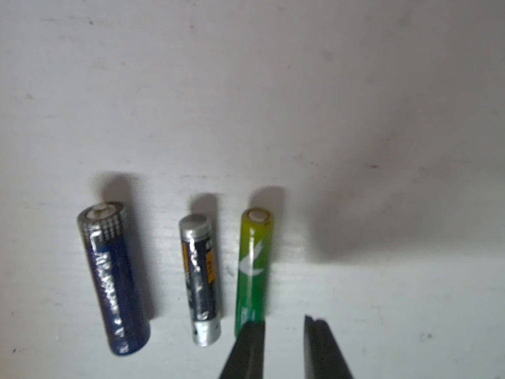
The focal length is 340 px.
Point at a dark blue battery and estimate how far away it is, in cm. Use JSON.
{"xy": [100, 222], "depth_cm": 9.6}
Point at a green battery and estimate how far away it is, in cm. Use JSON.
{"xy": [257, 218], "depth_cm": 10.2}
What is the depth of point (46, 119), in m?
0.099
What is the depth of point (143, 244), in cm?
11.1
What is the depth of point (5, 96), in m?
0.097
